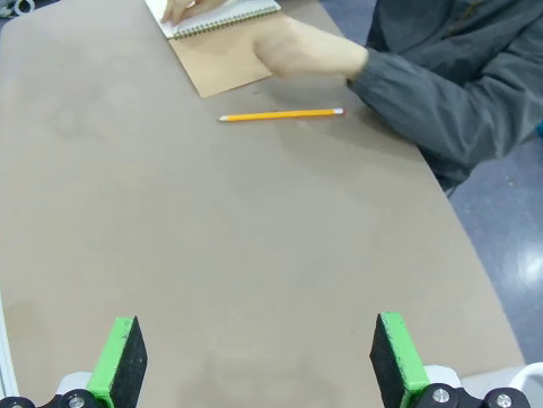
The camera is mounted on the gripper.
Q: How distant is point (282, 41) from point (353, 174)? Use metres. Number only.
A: 0.196
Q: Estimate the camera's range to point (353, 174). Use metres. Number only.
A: 0.534
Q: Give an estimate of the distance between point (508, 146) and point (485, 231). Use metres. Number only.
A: 1.194
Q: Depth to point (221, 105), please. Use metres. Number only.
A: 0.568
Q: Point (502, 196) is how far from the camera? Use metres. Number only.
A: 1.633
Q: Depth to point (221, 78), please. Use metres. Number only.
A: 0.589
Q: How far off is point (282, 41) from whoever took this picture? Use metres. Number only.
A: 0.491
